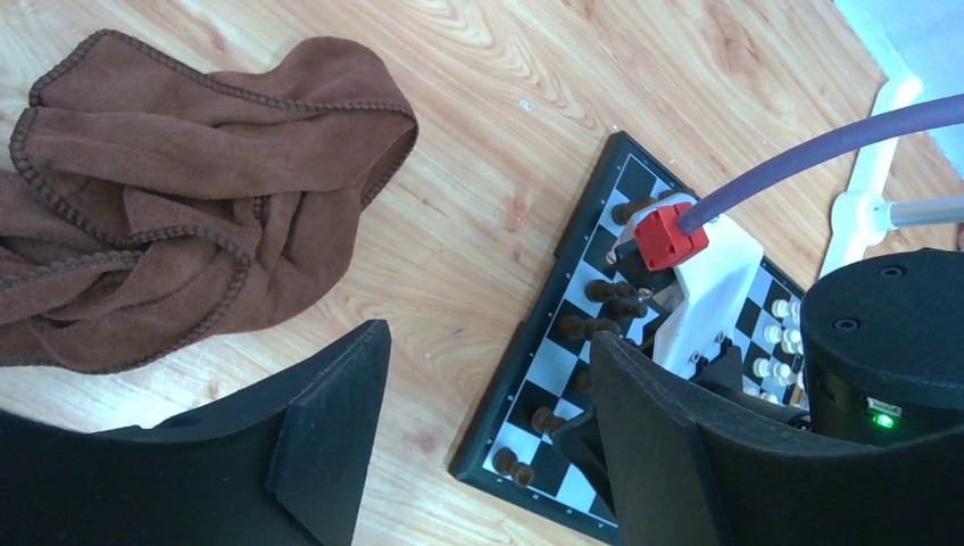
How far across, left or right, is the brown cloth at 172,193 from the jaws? Left 0.159 m
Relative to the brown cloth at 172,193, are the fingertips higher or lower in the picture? Lower
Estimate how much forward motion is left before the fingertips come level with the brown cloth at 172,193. 0.102 m
